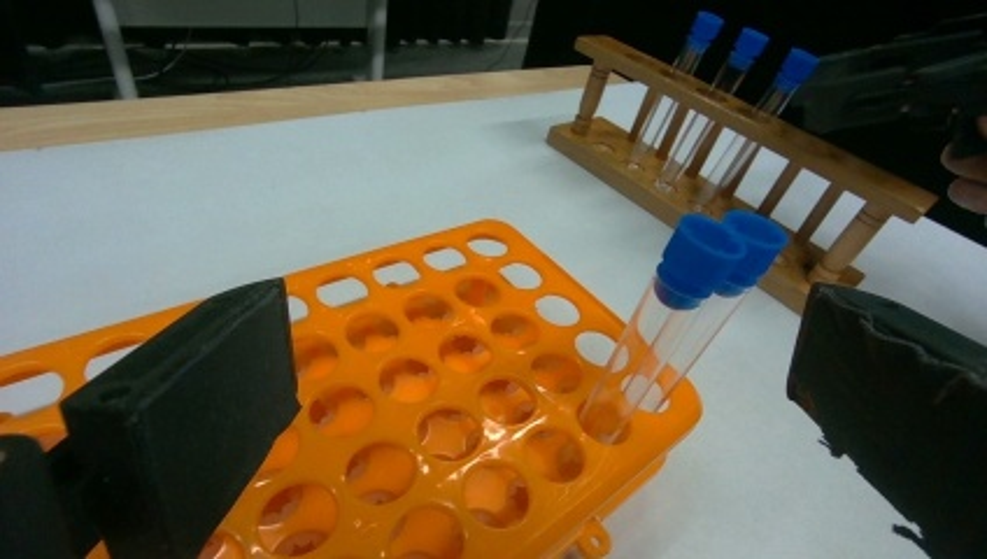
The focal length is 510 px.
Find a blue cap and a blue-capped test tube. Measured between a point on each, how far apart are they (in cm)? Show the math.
Blue cap: at (704, 250), depth ≈ 11.2 cm
Blue-capped test tube: at (753, 40), depth ≈ 30.0 cm
Difference across the image ≈ 17.4 cm
Depth difference = 30.0 - 11.2 = 18.8 cm
Straight-line distance = √(difference across the image² + depth difference²) = √(17.4² + 18.8²) = 25.6 cm
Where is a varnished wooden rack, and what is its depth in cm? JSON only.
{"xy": [594, 143], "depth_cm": 40.3}
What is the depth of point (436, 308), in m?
0.190
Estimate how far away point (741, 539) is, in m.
0.194
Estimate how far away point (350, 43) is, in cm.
212.5
